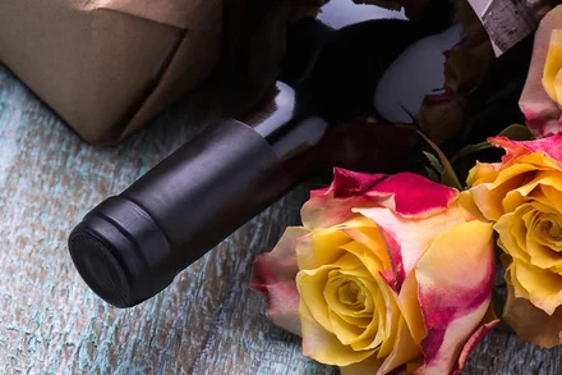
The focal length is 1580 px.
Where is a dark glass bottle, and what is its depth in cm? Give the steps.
Position in the image: (307, 136)
Edges: (77, 266), (483, 32)
Size in the image = √((483 − 77)² + (266 − 32)²) = 469 px
Physical size ≈ 13.8 cm
Depth = focal length × physical size ÷ size in the image = 1580 × 13.8 ÷ 469 = 46.5 cm
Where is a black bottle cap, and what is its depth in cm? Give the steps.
Position in the image: (175, 214)
Edges: (86, 280), (270, 145)
Size in the image = √((270 − 86)² + (280 − 145)²) = 228 px
Physical size ≈ 6.3 cm
Depth = focal length × physical size ÷ size in the image = 1580 × 6.3 ÷ 228 = 43.7 cm
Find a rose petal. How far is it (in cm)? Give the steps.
Position in the image: (374, 195)
Edges: (304, 204), (455, 191)
Size in the image = √((455 − 304)² + (204 − 191)²) = 152 px
Physical size ≈ 4.2 cm
Depth = focal length × physical size ÷ size in the image = 1580 × 4.2 ÷ 152 = 43.7 cm
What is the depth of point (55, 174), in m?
0.521
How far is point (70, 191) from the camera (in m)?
0.517
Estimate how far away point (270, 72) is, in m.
0.484
